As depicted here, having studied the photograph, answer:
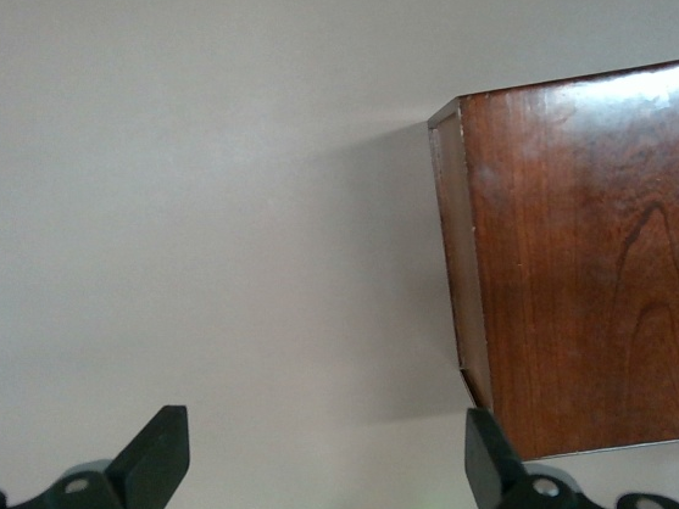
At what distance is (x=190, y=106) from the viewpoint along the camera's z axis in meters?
0.62

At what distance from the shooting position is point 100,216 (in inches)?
25.58

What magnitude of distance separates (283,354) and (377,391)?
142 mm

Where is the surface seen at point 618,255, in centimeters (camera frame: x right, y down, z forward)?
(24.5, 0.1, 40.3)

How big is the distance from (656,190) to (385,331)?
1.209 ft

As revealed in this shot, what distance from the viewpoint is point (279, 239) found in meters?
0.64

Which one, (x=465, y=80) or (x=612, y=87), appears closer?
(x=612, y=87)

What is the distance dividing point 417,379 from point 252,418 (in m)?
0.24

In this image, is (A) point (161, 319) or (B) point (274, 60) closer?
(B) point (274, 60)

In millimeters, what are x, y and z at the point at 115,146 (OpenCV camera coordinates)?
(-296, -143, 632)

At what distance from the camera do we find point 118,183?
0.64 metres

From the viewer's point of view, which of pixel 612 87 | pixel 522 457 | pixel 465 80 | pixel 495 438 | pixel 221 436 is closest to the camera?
pixel 495 438

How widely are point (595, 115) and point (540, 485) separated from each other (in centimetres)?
36.8

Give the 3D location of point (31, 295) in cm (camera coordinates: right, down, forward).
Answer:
(-43.4, 5.8, 67.6)

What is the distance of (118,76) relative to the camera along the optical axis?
615 millimetres

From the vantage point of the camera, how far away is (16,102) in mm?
630

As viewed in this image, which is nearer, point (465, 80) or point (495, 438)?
point (495, 438)

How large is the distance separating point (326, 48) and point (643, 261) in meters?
0.43

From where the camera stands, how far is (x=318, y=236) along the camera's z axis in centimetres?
63.4

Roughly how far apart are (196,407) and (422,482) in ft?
1.14

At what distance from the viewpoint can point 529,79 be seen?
1.904 ft

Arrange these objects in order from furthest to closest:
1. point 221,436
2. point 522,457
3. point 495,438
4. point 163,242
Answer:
1. point 221,436
2. point 163,242
3. point 522,457
4. point 495,438

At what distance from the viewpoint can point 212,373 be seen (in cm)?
67.9
